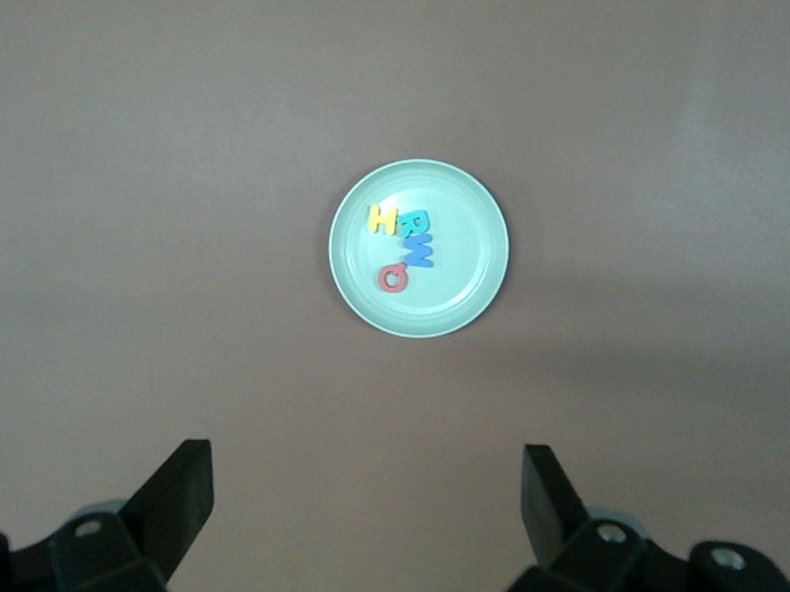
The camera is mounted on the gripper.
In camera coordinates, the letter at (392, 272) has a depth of 611 mm.
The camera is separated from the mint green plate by 610 mm.
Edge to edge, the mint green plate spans 199 mm.
